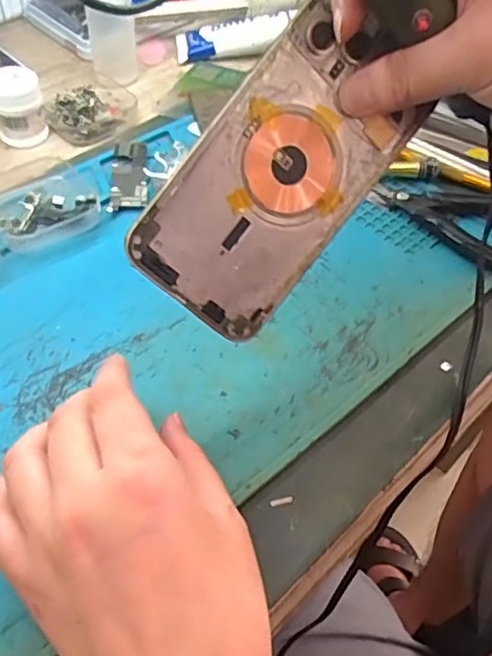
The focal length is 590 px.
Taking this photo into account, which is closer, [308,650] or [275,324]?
[275,324]

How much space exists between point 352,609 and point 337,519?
8.69 inches

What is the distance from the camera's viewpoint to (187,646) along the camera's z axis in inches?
7.25

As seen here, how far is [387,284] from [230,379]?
118mm

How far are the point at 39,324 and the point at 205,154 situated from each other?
133 mm

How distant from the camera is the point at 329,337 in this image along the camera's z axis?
1.088ft

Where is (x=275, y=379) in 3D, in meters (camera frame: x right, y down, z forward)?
(0.015, 0.027, 0.312)

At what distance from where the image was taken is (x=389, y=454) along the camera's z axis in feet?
0.951

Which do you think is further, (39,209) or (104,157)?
(104,157)

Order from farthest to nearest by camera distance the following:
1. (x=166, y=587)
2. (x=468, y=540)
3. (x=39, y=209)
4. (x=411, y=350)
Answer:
(x=468, y=540) → (x=39, y=209) → (x=411, y=350) → (x=166, y=587)

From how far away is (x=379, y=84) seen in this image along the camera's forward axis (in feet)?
0.875

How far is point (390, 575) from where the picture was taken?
36.13 inches

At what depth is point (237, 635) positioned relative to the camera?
192mm

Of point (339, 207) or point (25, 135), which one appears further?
point (25, 135)

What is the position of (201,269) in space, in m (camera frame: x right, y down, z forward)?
(-0.021, -0.027, 0.277)

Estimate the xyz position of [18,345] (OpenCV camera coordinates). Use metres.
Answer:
(-0.121, 0.009, 0.314)

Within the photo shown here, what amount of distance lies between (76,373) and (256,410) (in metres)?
0.095

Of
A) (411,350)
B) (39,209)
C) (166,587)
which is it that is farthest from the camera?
(39,209)

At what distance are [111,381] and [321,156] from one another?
5.57 inches

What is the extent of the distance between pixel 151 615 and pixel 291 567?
8.3cm

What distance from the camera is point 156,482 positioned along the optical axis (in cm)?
20.2

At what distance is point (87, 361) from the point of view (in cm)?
31.2

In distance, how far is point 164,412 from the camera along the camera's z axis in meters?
0.297
